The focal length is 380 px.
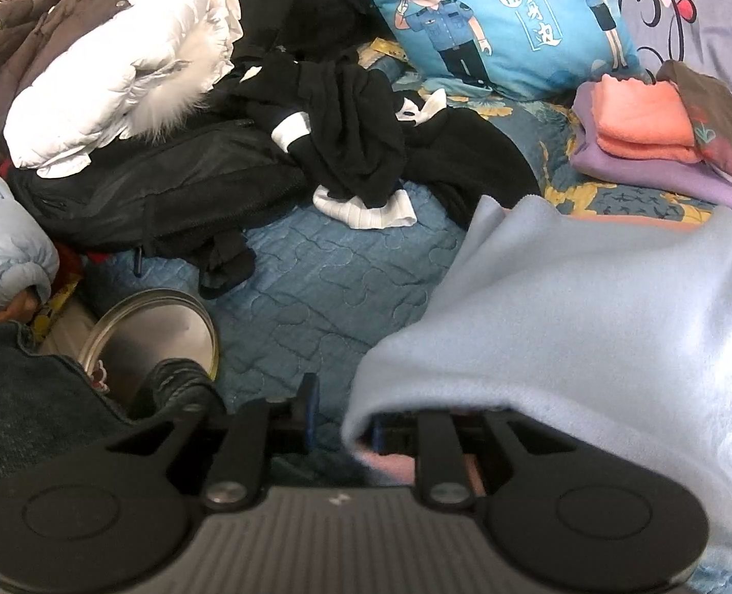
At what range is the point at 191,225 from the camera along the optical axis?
13.30 inches

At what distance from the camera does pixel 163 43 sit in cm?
31.8

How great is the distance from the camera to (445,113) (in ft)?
1.33

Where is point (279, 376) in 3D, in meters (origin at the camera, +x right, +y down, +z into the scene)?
(-0.062, 0.058, 0.270)

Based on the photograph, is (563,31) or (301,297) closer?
(301,297)

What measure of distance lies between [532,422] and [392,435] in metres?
0.04

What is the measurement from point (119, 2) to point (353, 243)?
1.372 ft

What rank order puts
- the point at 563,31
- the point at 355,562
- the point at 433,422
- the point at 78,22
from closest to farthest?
1. the point at 355,562
2. the point at 433,422
3. the point at 78,22
4. the point at 563,31

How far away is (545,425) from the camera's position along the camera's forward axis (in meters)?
0.08

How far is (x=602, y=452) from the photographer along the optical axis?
67 mm

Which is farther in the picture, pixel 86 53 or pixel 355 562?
pixel 86 53

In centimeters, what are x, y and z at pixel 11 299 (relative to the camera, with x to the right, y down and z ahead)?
(-27.7, 0.3, 20.6)

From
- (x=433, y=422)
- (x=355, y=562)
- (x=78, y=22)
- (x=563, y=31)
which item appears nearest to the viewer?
(x=355, y=562)

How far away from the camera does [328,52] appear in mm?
519

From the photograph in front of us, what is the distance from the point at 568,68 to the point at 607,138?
7.06 inches

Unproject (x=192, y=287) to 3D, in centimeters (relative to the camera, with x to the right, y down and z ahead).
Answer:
(-15.9, -0.8, 33.0)

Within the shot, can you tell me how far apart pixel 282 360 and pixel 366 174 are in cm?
18.0

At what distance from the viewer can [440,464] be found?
7.0 cm

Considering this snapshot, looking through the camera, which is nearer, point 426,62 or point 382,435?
point 382,435

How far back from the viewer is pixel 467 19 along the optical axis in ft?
1.34

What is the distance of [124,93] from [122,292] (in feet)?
0.73

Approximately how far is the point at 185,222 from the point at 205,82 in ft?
0.71

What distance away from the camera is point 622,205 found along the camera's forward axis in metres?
0.31
